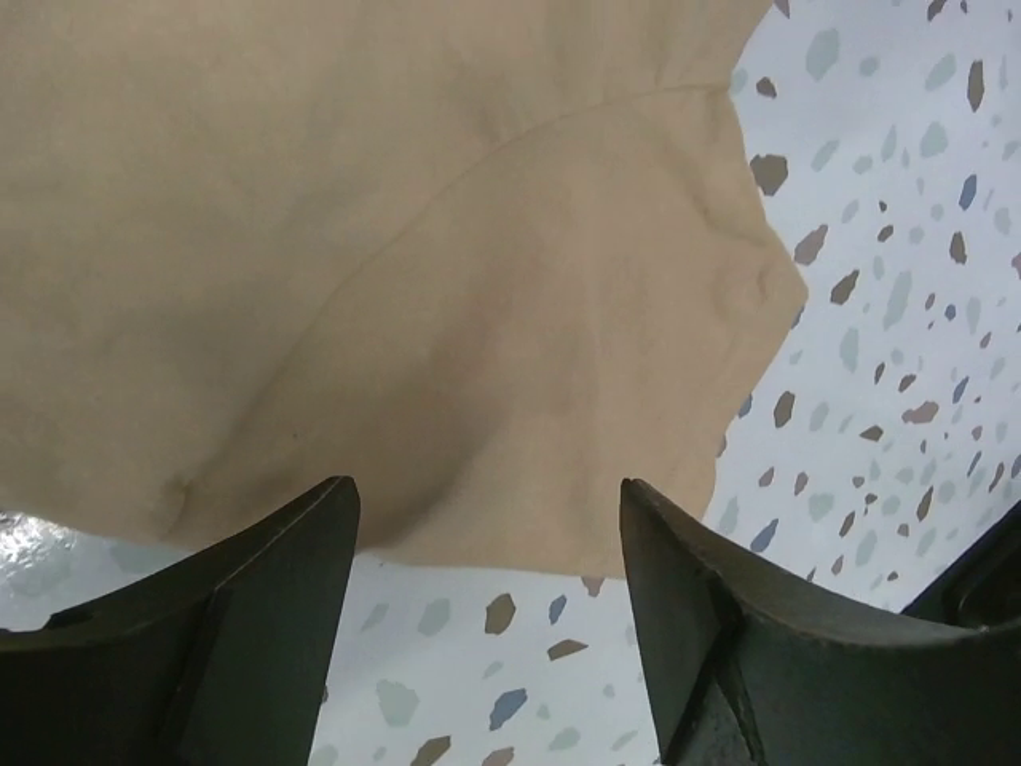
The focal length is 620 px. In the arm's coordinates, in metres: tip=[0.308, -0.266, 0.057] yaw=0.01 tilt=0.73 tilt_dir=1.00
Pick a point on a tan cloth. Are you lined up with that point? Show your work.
Tan cloth: pixel (441, 251)
Going straight down, the gripper lands at: (425, 435)
Error right in the image ≈ 0.007 m
Error up in the image ≈ 0.054 m
Image right, in the arm's axes = (cos(yaw), sin(yaw)) = (cos(0.01), sin(0.01)) = (1.000, 0.010)
Image up, in the arm's axes = (-sin(yaw), cos(yaw)) = (-0.010, 1.000)
Move = error right · image right + error up · image up = 0.007 · (1.000, 0.010) + 0.054 · (-0.010, 1.000) = (0.006, 0.054) m
New position = tip + move = (0.308, -0.266) + (0.006, 0.054) = (0.314, -0.212) m
Length of the move = √(0.006² + 0.054²) = 0.054 m
Lined up (within 0.02 m)? 0.054 ≥ 0.02, so no
